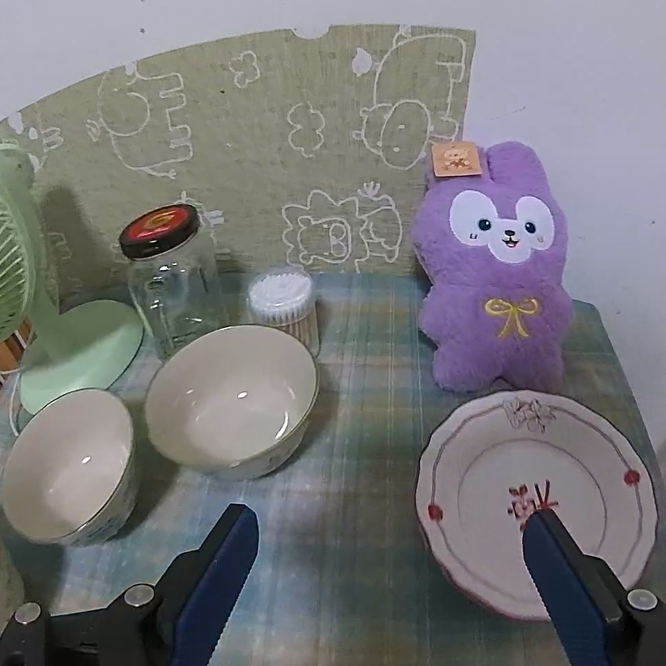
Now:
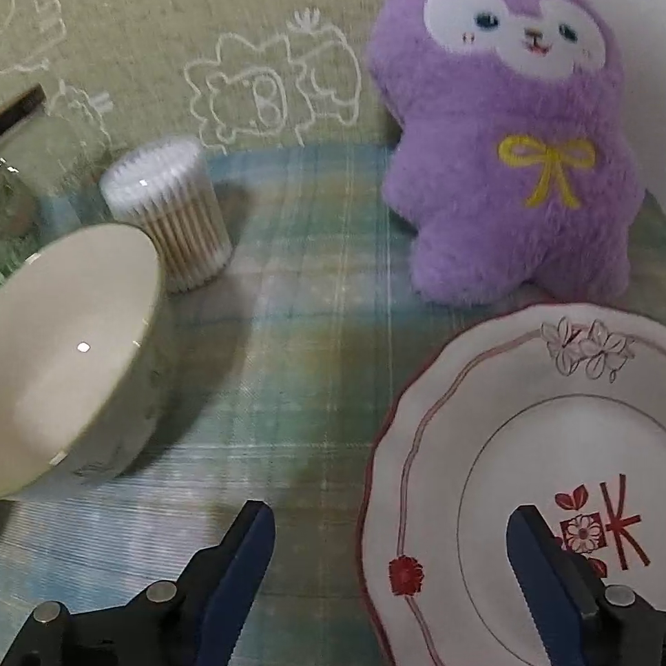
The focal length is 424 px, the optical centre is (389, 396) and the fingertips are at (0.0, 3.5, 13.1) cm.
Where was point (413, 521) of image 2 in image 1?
[438, 495]
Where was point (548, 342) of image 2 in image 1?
[506, 410]
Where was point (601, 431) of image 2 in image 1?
[536, 457]
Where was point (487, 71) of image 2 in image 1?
[482, 259]
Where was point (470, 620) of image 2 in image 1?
[465, 542]
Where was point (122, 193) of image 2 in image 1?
[264, 306]
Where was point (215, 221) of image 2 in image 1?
[314, 328]
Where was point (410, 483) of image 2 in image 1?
[436, 476]
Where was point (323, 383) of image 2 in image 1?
[384, 429]
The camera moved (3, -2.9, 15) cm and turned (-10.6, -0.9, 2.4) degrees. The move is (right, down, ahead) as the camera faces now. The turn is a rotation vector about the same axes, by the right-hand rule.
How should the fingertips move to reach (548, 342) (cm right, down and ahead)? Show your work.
Same point in image 1: (506, 410)
Lens distortion: too large to triangulate
Estimated depth ≈ 15.7 cm
Right of the camera ≈ 6.2 cm
Down from the camera ≈ -2.1 cm
Offset = (right, down, depth) - fingertips = (6.2, -2.1, 15.7) - (0.0, 3.5, 13.1) = (6.2, -5.6, 2.6) cm
If I closed now, would that point be between the fingertips? no
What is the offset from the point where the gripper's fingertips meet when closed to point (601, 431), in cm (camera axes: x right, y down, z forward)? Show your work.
Same point in image 1: (536, 457)
Lens distortion: too large to triangulate
Estimated depth ≈ 15.9 cm
Right of the camera ≈ 8.7 cm
Down from the camera ≈ 1.4 cm
Offset = (right, down, depth) - fingertips = (8.7, 1.4, 15.9) - (0.0, 3.5, 13.1) = (8.7, -2.1, 2.8) cm
If I closed now, would that point be between the fingertips? no
